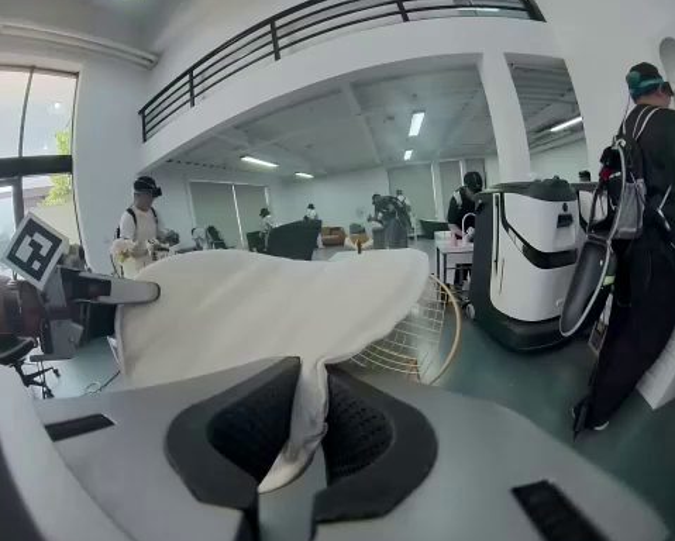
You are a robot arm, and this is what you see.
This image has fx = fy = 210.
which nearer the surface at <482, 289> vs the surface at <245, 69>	the surface at <482, 289>
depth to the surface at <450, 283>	2.36 meters
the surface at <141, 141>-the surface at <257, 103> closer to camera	the surface at <257, 103>
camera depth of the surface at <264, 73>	1.76 meters
